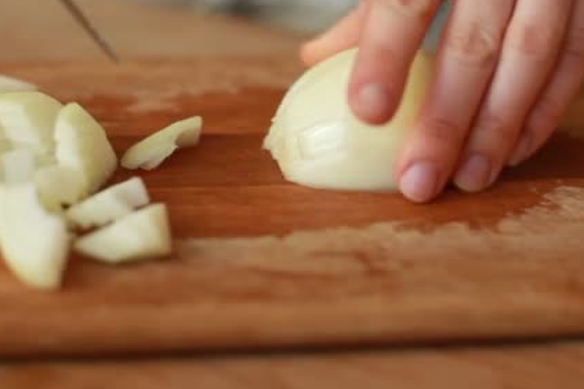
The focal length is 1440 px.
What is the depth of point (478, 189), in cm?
44.1
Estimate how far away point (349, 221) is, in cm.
41.9
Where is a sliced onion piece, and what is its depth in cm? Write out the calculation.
Pixel: (338, 133)
Edges: (271, 152), (421, 104)
Span in pixels = √((421 - 271)² + (152 - 104)²) = 157 px
True span ≈ 4.8 cm
Depth = focal length × true span / span in pixels = 1440 × 4.8 / 157 = 44.0 cm
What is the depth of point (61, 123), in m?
0.438
